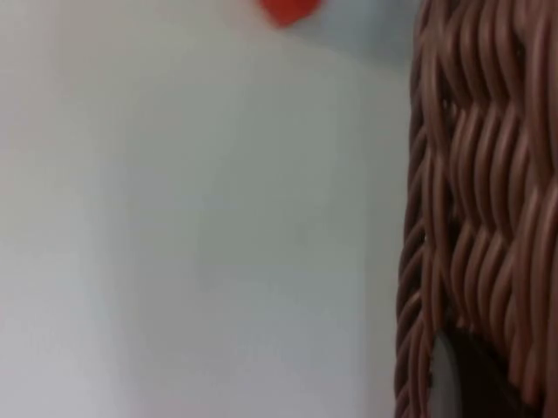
the surface at column 385, row 43 depth: 26 cm.
range to the surface at column 104, row 378: 22 cm.
straight-line distance the surface at column 104, row 378 to the surface at column 385, row 43: 20 cm.
the surface at column 88, row 74 camera range: 21 cm.
